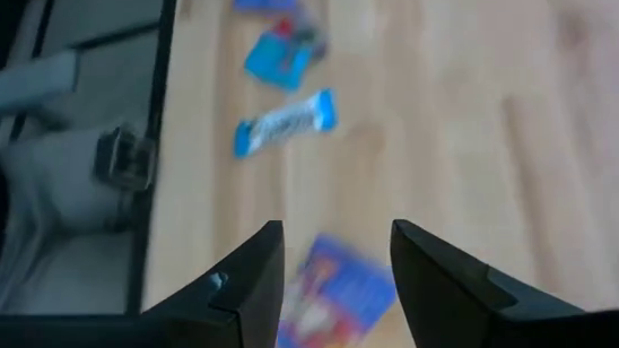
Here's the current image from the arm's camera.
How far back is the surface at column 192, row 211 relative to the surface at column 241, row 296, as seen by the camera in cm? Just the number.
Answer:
28.0
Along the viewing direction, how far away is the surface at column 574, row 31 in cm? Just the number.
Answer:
27.2
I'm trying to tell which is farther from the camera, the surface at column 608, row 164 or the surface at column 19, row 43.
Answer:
surface at column 19, row 43
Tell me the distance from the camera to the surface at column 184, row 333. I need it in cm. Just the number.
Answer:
3.6
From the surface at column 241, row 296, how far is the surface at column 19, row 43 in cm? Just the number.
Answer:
259.3
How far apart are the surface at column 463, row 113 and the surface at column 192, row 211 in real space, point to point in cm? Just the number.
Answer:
24.9
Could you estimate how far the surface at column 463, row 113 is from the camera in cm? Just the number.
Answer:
28.3
